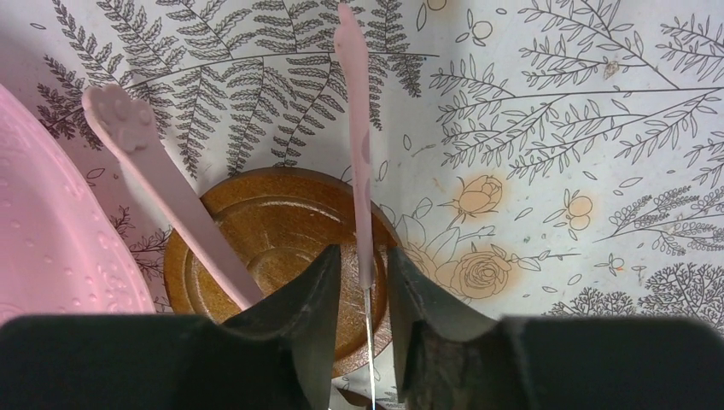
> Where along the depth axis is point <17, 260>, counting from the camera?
about 0.168 m
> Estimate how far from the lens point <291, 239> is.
about 0.158 m
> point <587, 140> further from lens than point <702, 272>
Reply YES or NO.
NO
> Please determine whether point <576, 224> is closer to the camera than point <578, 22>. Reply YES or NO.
NO
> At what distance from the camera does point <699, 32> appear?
about 0.133 m
